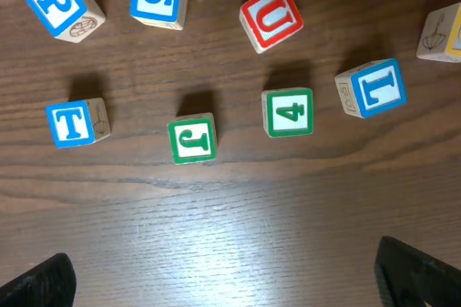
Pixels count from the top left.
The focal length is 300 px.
> Quick check: fingertips to the block at (77,117), along the approach axis, how far?
A. 0.125 metres B. 0.026 metres C. 0.074 metres D. 0.043 metres
A
> How far would the fingers have to move in a straight line to touch the cube at (371,86)?
A. 0.085 metres B. 0.045 metres C. 0.161 metres
C
> As viewed from the wrist camera, by how much is the block at (77,117) above or below the gripper's line, in m?
up: 0.015 metres
> Operator question: is the block at (77,117) to the gripper's left in this view?
A. No B. Yes
B
